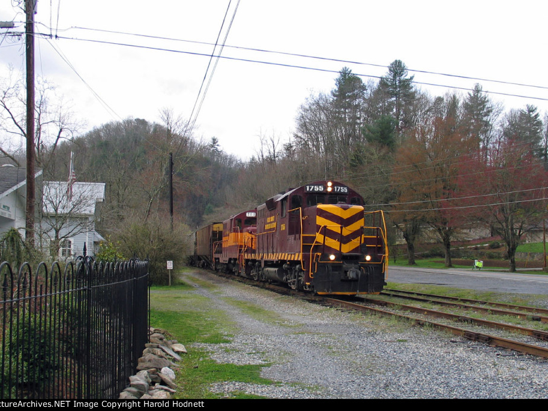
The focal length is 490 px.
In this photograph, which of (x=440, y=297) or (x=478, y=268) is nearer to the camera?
(x=440, y=297)

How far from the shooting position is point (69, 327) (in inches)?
209

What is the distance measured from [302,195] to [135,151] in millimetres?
54889

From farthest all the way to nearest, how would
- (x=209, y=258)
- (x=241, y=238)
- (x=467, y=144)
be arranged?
1. (x=467, y=144)
2. (x=209, y=258)
3. (x=241, y=238)

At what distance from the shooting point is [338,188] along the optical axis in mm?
16983

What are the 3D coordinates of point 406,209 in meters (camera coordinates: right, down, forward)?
(13.45, 0.43, 49.14)

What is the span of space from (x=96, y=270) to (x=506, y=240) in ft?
137

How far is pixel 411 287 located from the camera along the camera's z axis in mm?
23229

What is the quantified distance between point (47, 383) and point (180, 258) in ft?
72.3

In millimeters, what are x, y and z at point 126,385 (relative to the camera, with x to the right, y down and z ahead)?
(-1902, 2331, 6330)

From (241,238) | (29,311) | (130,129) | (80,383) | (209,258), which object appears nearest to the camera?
(29,311)

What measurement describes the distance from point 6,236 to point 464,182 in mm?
40843

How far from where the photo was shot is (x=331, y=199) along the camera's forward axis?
1691cm

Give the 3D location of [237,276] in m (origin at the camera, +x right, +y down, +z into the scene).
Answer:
(-2.24, 4.46, 30.37)

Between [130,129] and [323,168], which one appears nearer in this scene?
[323,168]

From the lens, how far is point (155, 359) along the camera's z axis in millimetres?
7367

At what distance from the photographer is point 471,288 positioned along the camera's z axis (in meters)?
21.7

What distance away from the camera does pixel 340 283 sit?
15.3 metres

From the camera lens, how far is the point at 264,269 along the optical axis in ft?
69.4

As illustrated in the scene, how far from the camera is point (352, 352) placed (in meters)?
8.57

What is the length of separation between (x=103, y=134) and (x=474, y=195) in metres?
52.4

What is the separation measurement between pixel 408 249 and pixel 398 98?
72.9 ft

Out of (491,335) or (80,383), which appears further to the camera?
(491,335)
